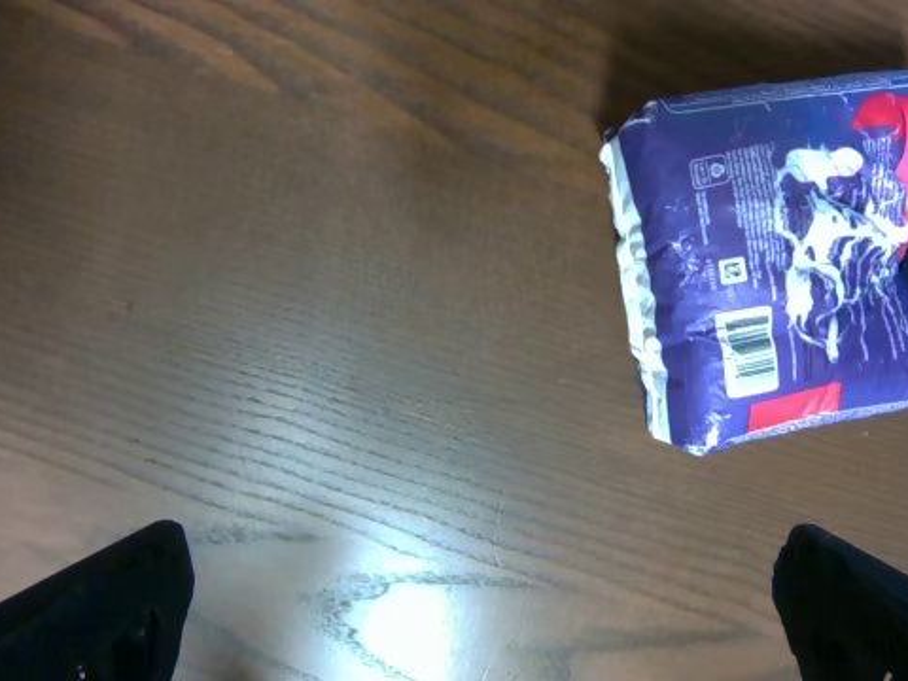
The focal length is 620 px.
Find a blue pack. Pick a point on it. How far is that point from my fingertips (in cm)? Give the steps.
Where the fingertips would meet: at (474, 559), depth ≈ 9.5 cm
Blue pack: at (784, 180), depth ≈ 21.0 cm
Forward = object depth − fingertip depth = 21.0 − 9.5 = 11.5 cm
Right of the fingertips ≈ 10.5 cm
Down from the fingertips ≈ -8.9 cm
Total distance = √(forward² + right² + down²) = √(11.5² + 10.5² + (-8.9)²) = 17.9 cm
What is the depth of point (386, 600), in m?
0.288
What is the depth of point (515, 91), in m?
0.254
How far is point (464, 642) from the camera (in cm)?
29.5
